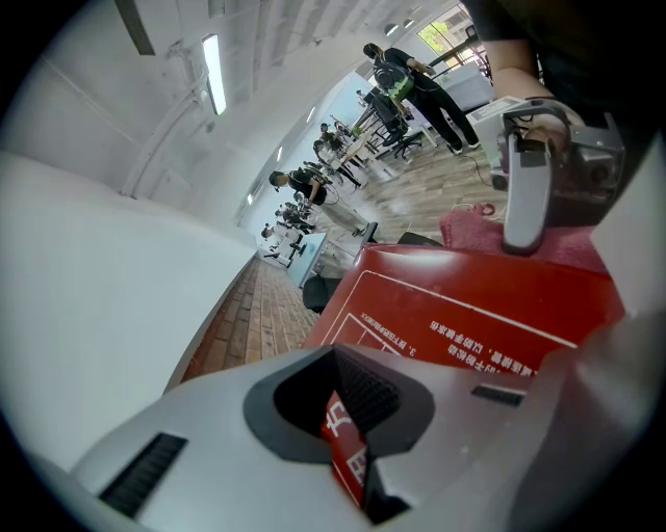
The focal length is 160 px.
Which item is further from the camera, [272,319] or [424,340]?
[272,319]

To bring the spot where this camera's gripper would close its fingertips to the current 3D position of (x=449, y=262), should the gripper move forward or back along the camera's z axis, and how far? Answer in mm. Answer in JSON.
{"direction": "back", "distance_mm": 20}

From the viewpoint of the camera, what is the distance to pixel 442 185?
1572 mm

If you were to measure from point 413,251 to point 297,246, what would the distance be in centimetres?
262.9

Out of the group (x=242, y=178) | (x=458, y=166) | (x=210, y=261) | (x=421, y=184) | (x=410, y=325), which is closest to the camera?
(x=410, y=325)

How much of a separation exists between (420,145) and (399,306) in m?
3.48

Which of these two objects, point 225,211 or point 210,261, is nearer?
point 210,261

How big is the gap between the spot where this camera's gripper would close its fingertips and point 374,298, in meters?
0.04

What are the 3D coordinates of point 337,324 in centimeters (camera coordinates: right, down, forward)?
(0.7, 5.8, 15.1)

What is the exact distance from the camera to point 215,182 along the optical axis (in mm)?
2331

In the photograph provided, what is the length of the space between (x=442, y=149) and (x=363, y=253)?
2960mm

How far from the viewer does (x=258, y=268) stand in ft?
6.32

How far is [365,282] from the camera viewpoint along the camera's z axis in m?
0.15

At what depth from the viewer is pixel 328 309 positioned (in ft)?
0.58

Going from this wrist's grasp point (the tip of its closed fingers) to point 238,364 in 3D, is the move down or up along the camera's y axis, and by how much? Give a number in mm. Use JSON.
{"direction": "down", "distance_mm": 239}

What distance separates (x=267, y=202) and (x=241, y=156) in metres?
1.16

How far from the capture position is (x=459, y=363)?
0.193 feet

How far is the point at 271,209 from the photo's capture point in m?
3.44

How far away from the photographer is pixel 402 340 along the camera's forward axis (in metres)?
0.09

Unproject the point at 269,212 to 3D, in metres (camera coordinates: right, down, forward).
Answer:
(-1.449, -1.310, 3.436)

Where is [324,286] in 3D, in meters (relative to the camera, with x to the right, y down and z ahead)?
(-0.045, 0.138, 1.137)

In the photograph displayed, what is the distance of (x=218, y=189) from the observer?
2408mm

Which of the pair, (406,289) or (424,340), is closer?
(424,340)

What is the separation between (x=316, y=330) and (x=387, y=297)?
9.5 cm

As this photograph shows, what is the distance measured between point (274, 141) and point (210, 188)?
1632 millimetres

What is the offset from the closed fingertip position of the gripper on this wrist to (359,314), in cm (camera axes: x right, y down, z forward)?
(1.8, -1.1, 2.5)

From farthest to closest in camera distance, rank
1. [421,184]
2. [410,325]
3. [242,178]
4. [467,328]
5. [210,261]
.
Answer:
[242,178], [421,184], [210,261], [410,325], [467,328]
